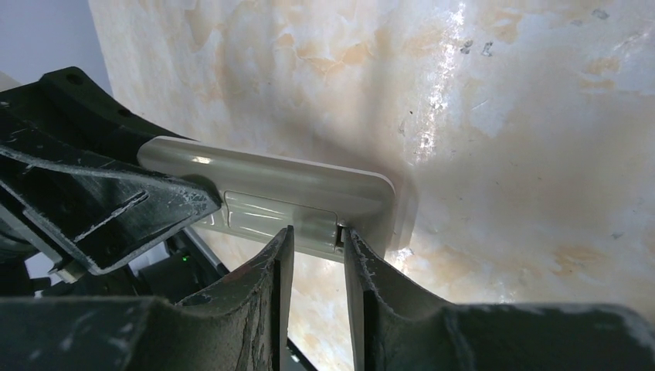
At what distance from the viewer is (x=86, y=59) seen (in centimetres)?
49.9

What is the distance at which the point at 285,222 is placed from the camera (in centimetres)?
15.9

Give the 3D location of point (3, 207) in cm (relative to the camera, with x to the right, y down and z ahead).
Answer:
(-15.8, 1.0, 16.1)

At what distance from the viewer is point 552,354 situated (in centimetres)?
3.1

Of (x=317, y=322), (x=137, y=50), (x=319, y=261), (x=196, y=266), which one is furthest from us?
(x=196, y=266)

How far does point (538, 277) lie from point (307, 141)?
0.414ft

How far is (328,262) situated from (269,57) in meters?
0.129

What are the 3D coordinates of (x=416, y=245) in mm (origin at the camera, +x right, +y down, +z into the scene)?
(41, 27, 154)

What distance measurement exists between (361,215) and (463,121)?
56 millimetres

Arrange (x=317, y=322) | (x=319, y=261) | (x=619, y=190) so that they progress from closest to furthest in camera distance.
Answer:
(x=619, y=190) → (x=319, y=261) → (x=317, y=322)

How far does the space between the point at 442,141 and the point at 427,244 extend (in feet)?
0.159

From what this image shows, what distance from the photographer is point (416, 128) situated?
13.4 centimetres

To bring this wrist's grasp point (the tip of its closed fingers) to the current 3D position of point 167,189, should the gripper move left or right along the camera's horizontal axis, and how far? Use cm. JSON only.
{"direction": "left", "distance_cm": 7.2}

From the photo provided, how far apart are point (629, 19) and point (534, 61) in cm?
2.1

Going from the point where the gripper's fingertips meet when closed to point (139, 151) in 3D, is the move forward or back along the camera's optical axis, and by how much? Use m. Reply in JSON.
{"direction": "forward", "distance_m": 0.020}

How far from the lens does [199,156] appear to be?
6.27 inches

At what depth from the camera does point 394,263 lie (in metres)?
0.169

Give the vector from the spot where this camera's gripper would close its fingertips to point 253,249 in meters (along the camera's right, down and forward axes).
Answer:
(-0.061, 0.034, 0.146)

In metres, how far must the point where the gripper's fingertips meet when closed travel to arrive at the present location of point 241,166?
0.047

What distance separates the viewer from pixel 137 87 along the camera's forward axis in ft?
1.315

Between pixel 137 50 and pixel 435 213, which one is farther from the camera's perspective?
pixel 137 50

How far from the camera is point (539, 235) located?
11.2 cm

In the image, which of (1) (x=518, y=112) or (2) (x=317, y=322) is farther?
(2) (x=317, y=322)

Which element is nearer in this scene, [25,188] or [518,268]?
[518,268]

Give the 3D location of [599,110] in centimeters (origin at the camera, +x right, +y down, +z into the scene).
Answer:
(7.4, -2.1, 9.0)

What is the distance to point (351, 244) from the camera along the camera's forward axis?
4.74 inches

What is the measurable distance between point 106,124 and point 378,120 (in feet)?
0.489
